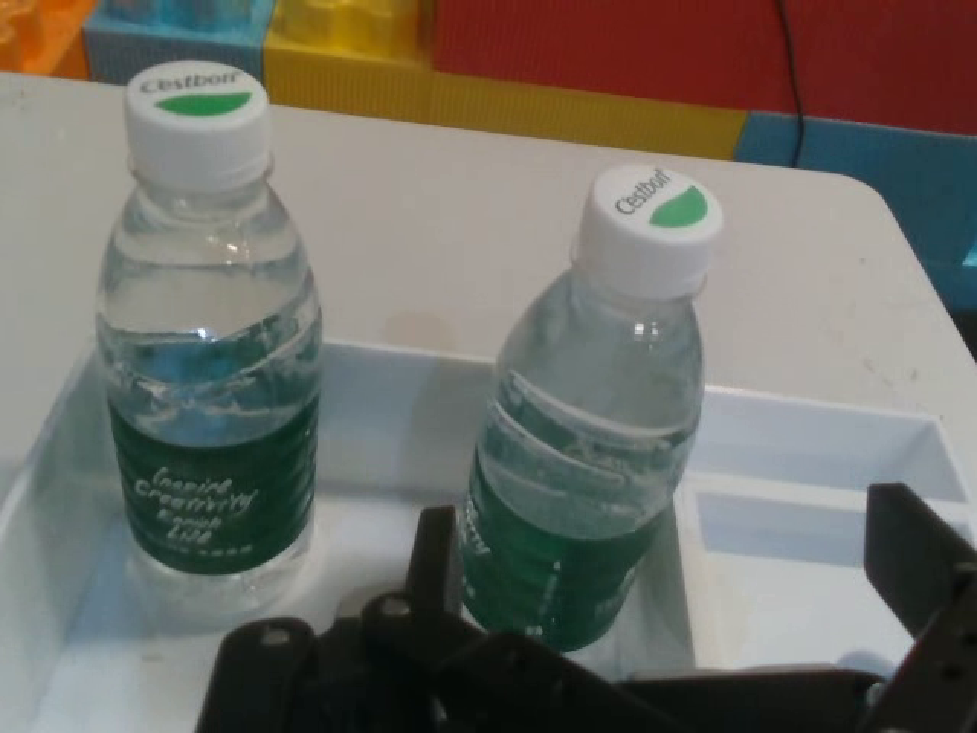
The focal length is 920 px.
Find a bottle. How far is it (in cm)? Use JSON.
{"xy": [588, 431], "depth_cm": 23.3}
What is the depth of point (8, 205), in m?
0.468
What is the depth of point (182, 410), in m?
0.247
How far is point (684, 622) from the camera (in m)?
0.267
